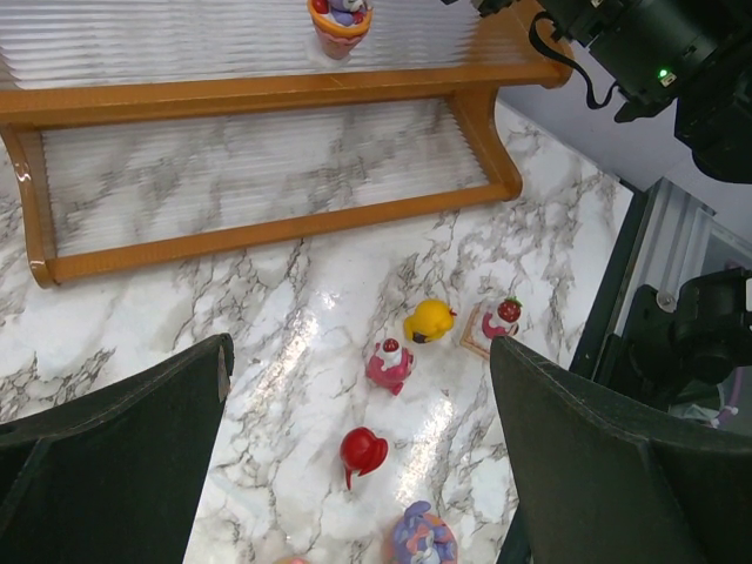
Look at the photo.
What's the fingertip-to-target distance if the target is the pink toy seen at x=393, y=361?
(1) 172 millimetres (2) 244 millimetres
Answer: 2
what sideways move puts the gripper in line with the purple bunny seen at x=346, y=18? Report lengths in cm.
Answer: left by 1.7 centimetres
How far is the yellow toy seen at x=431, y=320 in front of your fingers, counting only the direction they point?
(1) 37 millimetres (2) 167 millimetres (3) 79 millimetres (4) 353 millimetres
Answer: 2
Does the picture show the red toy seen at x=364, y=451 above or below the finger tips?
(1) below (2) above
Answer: 1
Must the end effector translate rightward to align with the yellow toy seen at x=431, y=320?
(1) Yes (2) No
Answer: 1
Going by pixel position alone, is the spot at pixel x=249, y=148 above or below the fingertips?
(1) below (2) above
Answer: 2
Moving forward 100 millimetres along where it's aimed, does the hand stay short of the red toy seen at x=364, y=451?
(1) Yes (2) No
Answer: 2
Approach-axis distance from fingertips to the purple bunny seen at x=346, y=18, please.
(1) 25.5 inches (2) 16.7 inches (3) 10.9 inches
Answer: 3
